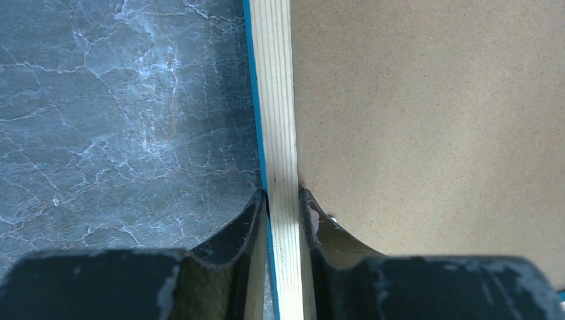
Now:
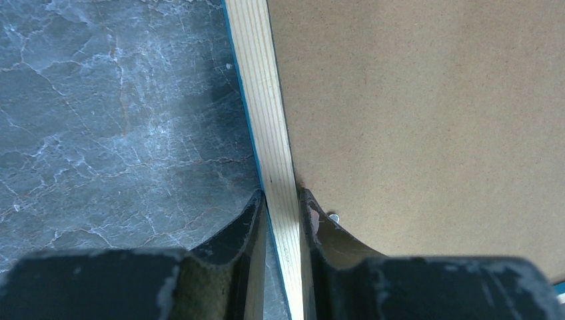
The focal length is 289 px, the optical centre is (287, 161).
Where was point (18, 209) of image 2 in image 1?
[56, 204]
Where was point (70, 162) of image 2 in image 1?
[113, 162]
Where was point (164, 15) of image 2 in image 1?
[224, 33]
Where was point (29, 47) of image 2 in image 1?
[93, 52]
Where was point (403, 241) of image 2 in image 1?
hidden
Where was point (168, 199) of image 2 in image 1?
[200, 204]
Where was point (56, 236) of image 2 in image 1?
[89, 232]
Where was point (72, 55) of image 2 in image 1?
[131, 63]
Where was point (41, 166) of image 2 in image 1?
[85, 164]
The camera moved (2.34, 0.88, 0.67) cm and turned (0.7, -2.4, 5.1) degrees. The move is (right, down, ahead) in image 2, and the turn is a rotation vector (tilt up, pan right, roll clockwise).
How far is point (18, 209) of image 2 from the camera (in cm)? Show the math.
Match in image 1: (56, 204)
Lens distortion: small
Without the rotation = (56, 204) rotated by (-0.7, 2.4, -5.1) degrees = (79, 225)
Disparity in x = 79 − 18 = 61 px
Pixels from centre = 79 − 287 = -208 px
Depth = (focal length × move right − pixels from centre × move ahead) / disparity = (289 × 2.34 − (-208) × 0.67) / 61 = (676.26 − (-139.36)) / 61 = 815.62 / 61 = 13.4 cm
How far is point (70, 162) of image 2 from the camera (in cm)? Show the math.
Match in image 1: (113, 162)
Lens distortion: small
Without the rotation = (113, 162) rotated by (-0.7, 2.4, -5.1) degrees = (130, 180)
Disparity in x = 130 − 70 = 60 px
Pixels from centre = 130 − 287 = -157 px
Depth = (focal length × move right − pixels from centre × move ahead) / disparity = (289 × 2.34 − (-157) × 0.67) / 60 = (676.26 − (-105.19)) / 60 = 781.45 / 60 = 13.0 cm
